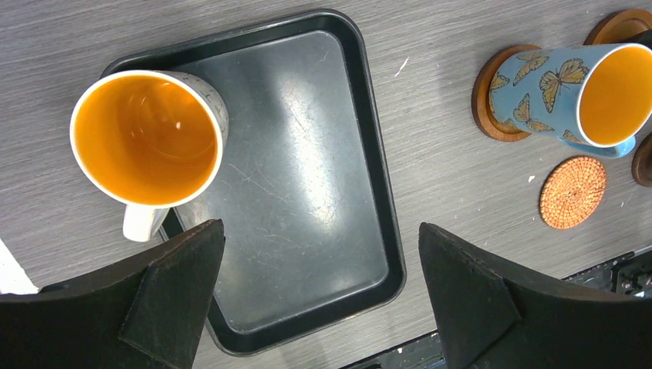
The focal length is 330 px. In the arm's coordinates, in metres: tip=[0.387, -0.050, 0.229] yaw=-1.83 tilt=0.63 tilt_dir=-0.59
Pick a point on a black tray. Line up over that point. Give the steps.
Black tray: at (297, 194)
Where the gripper would land: (275, 149)
Gap right in the picture ≈ 0.023 m
Gap up in the picture ≈ -0.051 m
Picture right, in the arm's axes = (cos(yaw), sin(yaw)) = (cos(-1.83), sin(-1.83)) = (-0.256, -0.967)
Picture up, in the arm's axes = (-sin(yaw), cos(yaw)) = (0.967, -0.256)
Move = gap right × picture right + gap up × picture up = 0.023 × (-0.256, -0.967) + (-0.051) × (0.967, -0.256) = (-0.055, -0.009) m
New position = tip + move = (0.387, -0.050) + (-0.055, -0.009) = (0.332, -0.059) m
Distance to move = √((-0.055)² + (-0.009)²) = 0.056 m
Lined up to begin with (within 0.02 m)? 0.056 ≥ 0.02, so no
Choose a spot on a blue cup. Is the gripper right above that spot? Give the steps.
Blue cup: at (571, 92)
Where the gripper would land: (275, 149)
Gap right in the picture ≈ 0.235 m
Gap up in the picture ≈ 0.058 m
Picture right, in the arm's axes = (cos(yaw), sin(yaw)) = (cos(-1.83), sin(-1.83)) = (-0.256, -0.967)
Picture up, in the arm's axes = (-sin(yaw), cos(yaw)) = (0.967, -0.256)
Move = gap right × picture right + gap up × picture up = 0.235 × (-0.256, -0.967) + 0.058 × (0.967, -0.256) = (-0.004, -0.242) m
New position = tip + move = (0.387, -0.050) + (-0.004, -0.242) = (0.383, -0.292) m
Distance to move = √((-0.004)² + (-0.242)²) = 0.242 m
Lined up (within 0.02 m)? 0.242 ≥ 0.02, so no
